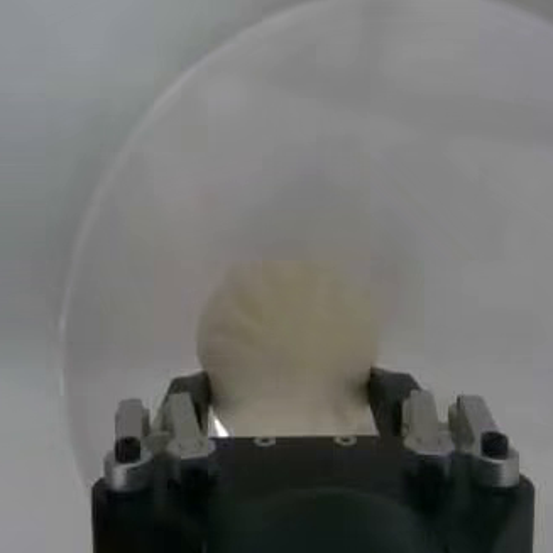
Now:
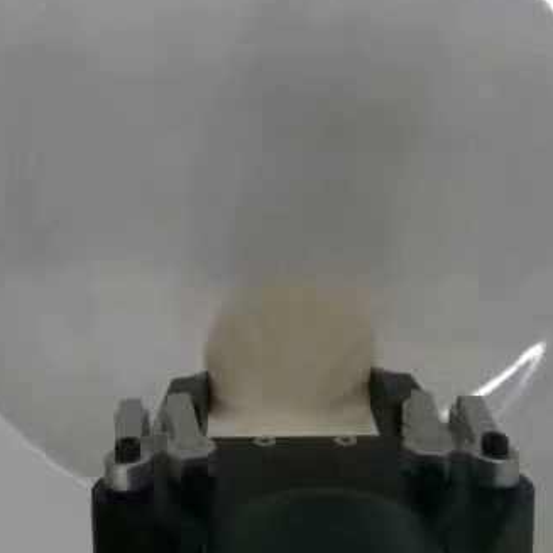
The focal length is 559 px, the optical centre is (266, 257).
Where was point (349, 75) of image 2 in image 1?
[473, 263]
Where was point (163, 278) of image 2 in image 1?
hidden
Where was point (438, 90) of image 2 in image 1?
out of view
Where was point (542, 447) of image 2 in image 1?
out of view
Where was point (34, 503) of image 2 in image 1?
out of view
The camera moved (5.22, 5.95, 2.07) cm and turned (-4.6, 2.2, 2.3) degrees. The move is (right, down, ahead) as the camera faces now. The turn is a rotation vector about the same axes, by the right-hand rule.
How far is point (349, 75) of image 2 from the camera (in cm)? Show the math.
Match in image 1: (473, 263)
Lens distortion: small
With the camera's turn undone = (473, 263) rotated by (4.6, -2.2, -2.3) degrees = (449, 210)
Parallax in y = 210 - 75 = 135 px
Pixels from centre = 210 - 257 = -47 px
Depth = (focal length * move down - pixels from centre * move ahead) / parallax = (559 * 5.95 - (-47) * 2.07) / 135 = (3326.05 - (-97.29)) / 135 = 3423.34 / 135 = 25.4 cm
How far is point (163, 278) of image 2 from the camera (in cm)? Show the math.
Match in image 1: hidden, so can't triangulate
Depth ~ 24.8 cm
